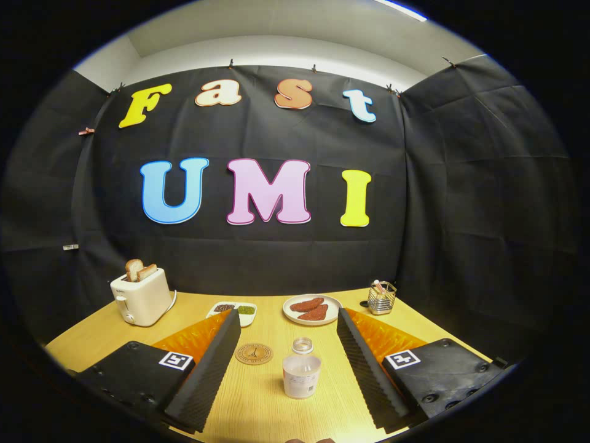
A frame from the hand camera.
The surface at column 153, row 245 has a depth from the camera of 72 centimeters.
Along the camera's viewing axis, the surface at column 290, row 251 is 81 centimeters out.
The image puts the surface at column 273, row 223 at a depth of 79 centimeters.
